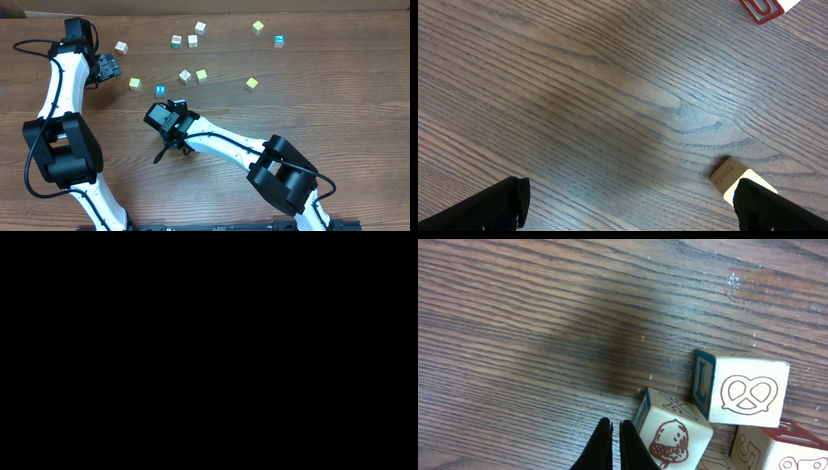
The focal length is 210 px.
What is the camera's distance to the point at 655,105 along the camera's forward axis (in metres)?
0.175

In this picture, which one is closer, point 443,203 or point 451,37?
point 451,37

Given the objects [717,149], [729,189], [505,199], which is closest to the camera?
[505,199]

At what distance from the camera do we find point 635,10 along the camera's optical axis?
0.544ft

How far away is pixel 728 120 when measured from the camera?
174 mm

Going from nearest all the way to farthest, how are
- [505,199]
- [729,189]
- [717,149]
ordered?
[505,199] → [729,189] → [717,149]

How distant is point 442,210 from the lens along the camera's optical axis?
0.195m

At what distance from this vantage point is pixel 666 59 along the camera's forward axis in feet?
0.557

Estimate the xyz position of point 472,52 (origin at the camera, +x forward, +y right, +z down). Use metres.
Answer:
(0.175, -0.129, -0.054)

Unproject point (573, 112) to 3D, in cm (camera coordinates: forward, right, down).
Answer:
(17.8, -4.3, -0.4)

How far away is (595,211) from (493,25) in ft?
0.600

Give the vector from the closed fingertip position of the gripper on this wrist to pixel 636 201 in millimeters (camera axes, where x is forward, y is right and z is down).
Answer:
(91, 13, 43)

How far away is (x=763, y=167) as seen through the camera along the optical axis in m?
0.178

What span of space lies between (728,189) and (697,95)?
0.252 feet

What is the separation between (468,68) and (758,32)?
0.797 ft

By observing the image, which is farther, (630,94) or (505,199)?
(630,94)

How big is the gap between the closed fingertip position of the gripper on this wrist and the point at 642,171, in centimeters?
9.0

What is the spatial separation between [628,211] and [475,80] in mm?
177

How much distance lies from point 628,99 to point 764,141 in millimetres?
120

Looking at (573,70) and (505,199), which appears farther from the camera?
(573,70)

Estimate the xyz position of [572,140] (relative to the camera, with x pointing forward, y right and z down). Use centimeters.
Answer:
(18.1, -4.5, 2.1)

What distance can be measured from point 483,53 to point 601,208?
16.8 centimetres

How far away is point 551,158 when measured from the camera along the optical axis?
18.4cm

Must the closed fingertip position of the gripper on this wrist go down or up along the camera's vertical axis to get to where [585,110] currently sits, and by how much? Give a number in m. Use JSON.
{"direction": "up", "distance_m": 0.038}

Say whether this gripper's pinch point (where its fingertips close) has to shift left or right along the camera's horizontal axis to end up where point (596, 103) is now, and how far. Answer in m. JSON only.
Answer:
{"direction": "left", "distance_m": 0.022}

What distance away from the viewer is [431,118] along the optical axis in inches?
7.23

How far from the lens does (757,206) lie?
0.077 metres
